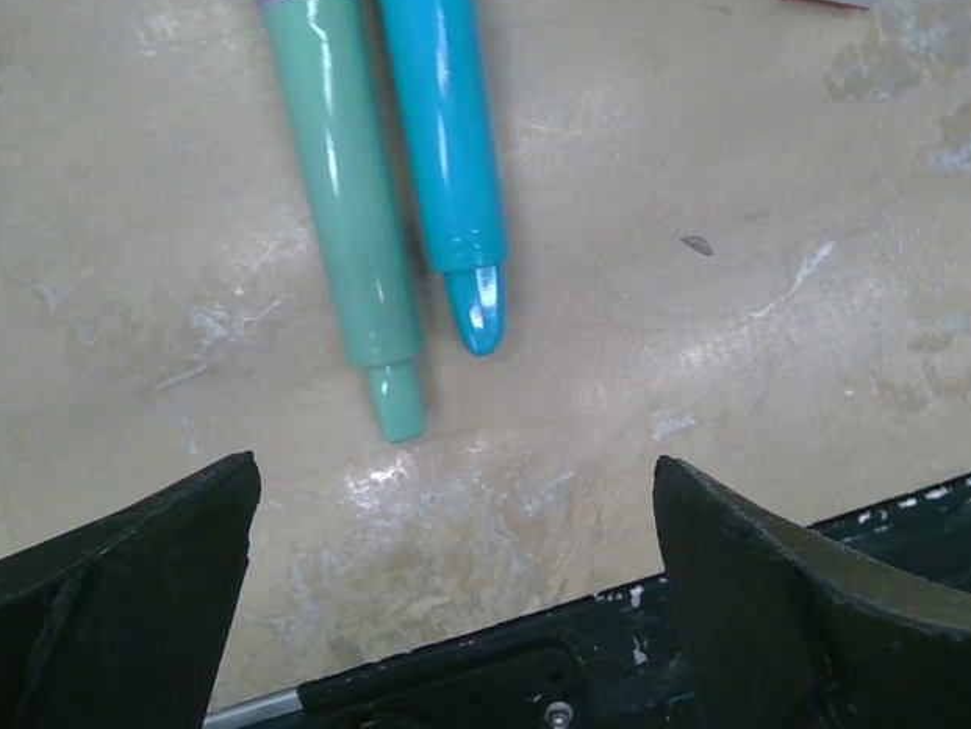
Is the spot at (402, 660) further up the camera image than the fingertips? No.
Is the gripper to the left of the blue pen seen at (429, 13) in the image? No.
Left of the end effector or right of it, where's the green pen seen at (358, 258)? Left, no doubt.
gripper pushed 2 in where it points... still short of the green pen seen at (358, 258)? Yes.
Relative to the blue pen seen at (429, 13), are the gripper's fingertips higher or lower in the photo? In the photo, the gripper's fingertips appear lower than the blue pen seen at (429, 13).
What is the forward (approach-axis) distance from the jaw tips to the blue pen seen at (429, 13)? Roughly 16.0 cm.
